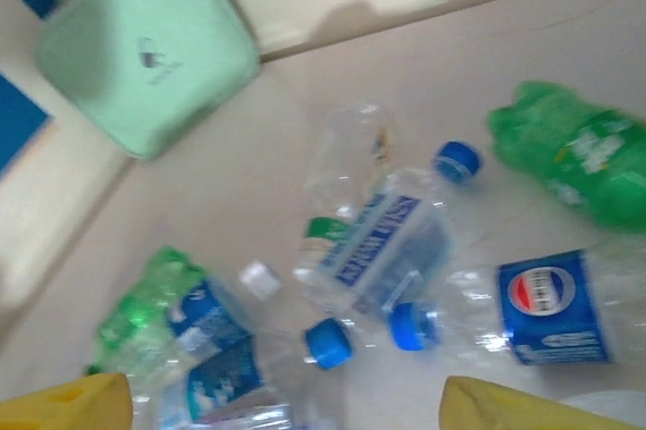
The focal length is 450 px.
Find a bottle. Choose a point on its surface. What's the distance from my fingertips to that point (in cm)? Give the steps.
Where the fingertips would meet: at (287, 396), depth ≈ 9.4 cm
Bottle: at (584, 149), depth ≈ 24.8 cm
Forward = object depth - fingertip depth = 24.8 - 9.4 = 15.4 cm
Right of the fingertips ≈ 16.9 cm
Down from the fingertips ≈ -8.3 cm
Distance = √(forward² + right² + down²) = √(15.4² + 16.9² + (-8.3)²) = 24.3 cm
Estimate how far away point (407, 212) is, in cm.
29.4
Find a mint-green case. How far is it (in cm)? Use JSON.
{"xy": [148, 49], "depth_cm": 61.1}
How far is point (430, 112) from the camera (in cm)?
42.2
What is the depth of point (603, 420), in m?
0.071
